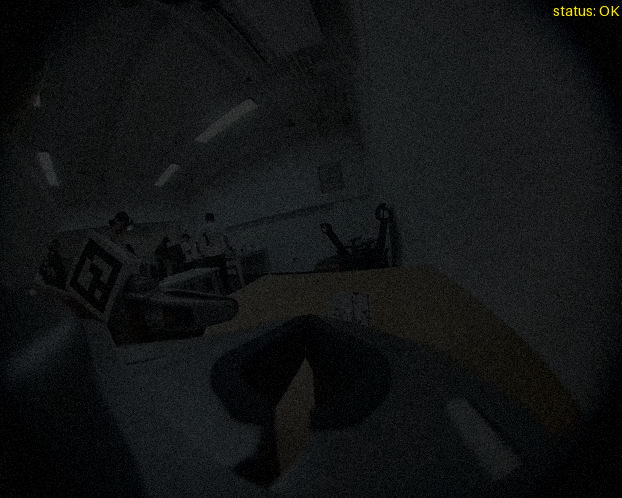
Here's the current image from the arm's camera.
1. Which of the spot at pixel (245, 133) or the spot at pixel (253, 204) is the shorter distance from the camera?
Of the spot at pixel (245, 133) and the spot at pixel (253, 204), the one in front from the camera's view is the spot at pixel (245, 133).
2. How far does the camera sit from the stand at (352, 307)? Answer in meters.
The camera's distance to the stand at (352, 307) comes out to 0.27 m.
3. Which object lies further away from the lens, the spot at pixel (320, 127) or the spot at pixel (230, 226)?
Given the spot at pixel (320, 127) and the spot at pixel (230, 226), the farther one from the lens is the spot at pixel (230, 226).
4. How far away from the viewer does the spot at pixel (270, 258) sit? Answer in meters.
The estimated depth of the spot at pixel (270, 258) from the camera is 3.48 m.
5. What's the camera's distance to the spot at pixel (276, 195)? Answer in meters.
The depth of the spot at pixel (276, 195) is 3.06 m.
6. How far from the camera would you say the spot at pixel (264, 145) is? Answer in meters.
The camera sees the spot at pixel (264, 145) at a depth of 2.88 m.
